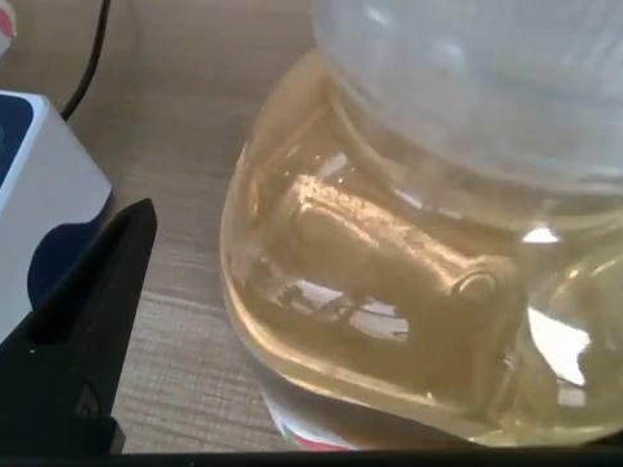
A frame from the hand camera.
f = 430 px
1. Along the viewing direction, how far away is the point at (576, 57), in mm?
244 mm
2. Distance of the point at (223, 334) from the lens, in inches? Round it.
7 in
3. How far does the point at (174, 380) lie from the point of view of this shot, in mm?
160 mm
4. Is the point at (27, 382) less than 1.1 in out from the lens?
no
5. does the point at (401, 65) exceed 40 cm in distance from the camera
no
